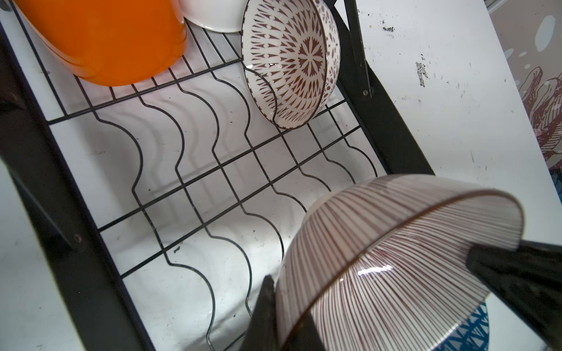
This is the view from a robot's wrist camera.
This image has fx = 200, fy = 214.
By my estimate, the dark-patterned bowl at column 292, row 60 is 21.4 centimeters from the camera.
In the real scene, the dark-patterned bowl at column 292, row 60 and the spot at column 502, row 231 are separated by 20.5 centimeters, point to point.
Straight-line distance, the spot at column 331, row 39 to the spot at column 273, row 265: 18.9 centimeters.
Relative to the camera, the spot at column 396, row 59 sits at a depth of 33.4 centimeters.
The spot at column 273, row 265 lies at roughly 19.6 centimeters from the camera.
